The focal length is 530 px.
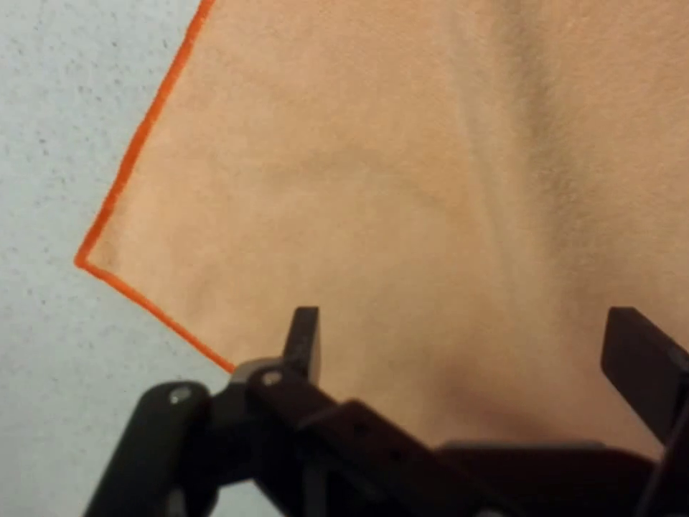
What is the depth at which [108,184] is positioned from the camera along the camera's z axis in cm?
26.8

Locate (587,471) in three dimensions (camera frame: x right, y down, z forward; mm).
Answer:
(41, 36, 89)

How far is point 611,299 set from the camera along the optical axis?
0.216 metres

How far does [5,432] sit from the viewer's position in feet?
1.044

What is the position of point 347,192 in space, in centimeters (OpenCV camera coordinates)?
(0.2, -2.9, 23.6)

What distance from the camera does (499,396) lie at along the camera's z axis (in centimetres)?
23.5

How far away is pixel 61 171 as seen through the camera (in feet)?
0.898

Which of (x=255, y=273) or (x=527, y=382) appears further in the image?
(x=255, y=273)

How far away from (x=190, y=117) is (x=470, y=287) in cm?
15.1

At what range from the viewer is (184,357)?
275mm

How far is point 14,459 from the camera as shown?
12.62 inches

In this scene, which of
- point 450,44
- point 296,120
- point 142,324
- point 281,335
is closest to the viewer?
point 450,44

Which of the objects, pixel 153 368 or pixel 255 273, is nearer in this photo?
pixel 255 273

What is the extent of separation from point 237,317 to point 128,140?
101mm

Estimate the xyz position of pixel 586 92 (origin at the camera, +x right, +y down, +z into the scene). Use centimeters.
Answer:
(9.4, -6.5, 20.4)

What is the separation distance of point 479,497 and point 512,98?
17.7 cm

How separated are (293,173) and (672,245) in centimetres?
16.0

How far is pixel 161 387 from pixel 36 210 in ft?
0.718

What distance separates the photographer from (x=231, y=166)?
0.815 ft

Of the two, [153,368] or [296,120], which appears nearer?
[296,120]

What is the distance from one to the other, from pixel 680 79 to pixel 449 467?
18.8cm

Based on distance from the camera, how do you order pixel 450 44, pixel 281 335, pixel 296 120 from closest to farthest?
pixel 450 44 < pixel 296 120 < pixel 281 335

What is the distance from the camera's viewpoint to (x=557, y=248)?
21.7 cm
